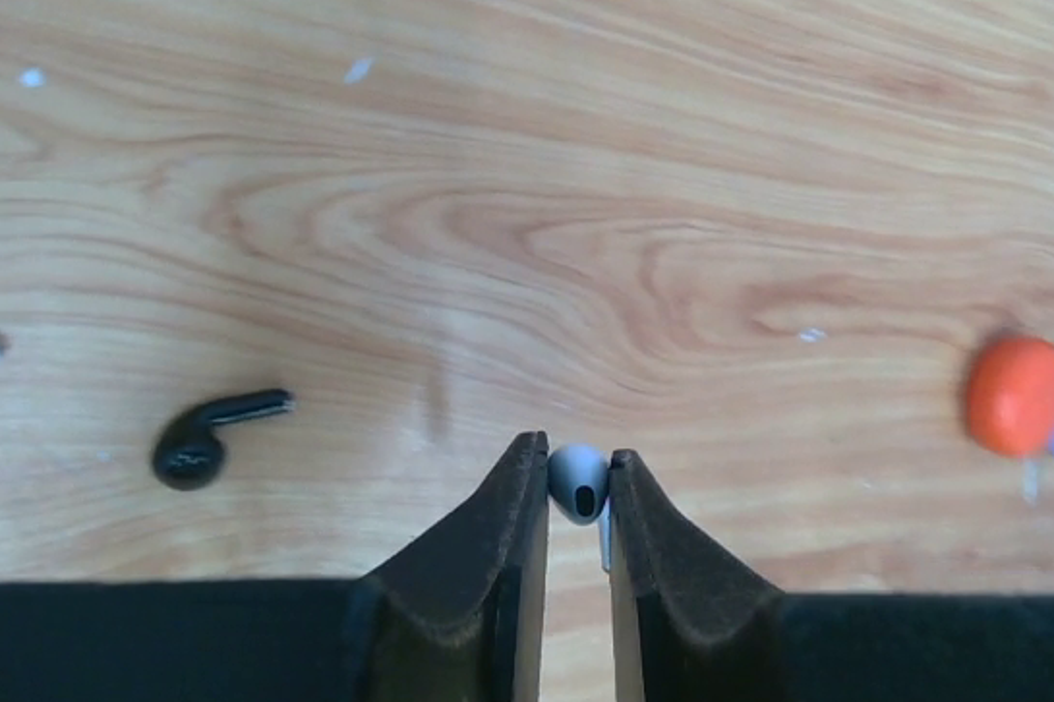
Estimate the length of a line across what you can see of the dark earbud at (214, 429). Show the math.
Physical span ≈ 2.8 cm
Endpoints: (159, 480), (258, 390)
Span in the image = √((258 - 159)² + (480 - 390)²) = 134 px
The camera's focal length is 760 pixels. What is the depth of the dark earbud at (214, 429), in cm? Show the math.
Depth = focal length × physical span / span in the image = 760 × 2.8 / 134 = 15.9 cm
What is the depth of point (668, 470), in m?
0.237
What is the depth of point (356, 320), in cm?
18.5
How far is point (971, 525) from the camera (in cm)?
31.9
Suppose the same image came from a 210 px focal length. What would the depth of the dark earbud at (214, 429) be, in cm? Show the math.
Depth = focal length × physical span / span in the image = 210 × 2.8 / 134 = 4.4 cm
